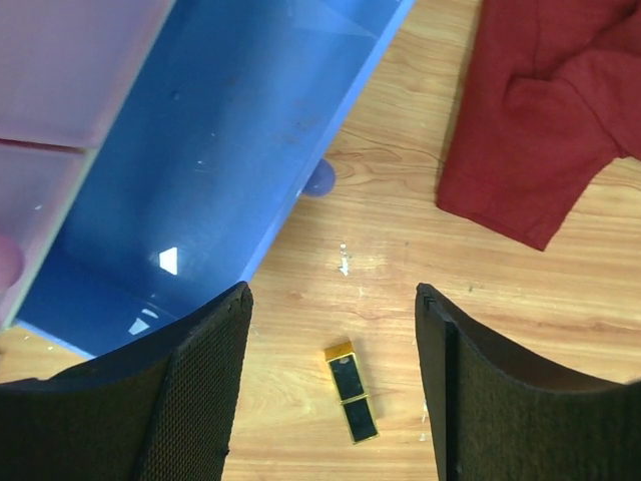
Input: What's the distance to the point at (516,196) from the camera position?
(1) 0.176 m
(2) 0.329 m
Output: 2
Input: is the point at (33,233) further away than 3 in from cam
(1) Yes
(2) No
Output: 1
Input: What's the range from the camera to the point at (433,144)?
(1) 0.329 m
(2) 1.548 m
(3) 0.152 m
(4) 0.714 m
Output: 1
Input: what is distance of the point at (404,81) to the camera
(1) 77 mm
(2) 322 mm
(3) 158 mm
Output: 2
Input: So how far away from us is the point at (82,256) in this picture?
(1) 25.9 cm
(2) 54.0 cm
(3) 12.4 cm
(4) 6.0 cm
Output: 1
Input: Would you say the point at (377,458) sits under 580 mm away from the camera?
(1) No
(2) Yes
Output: 2
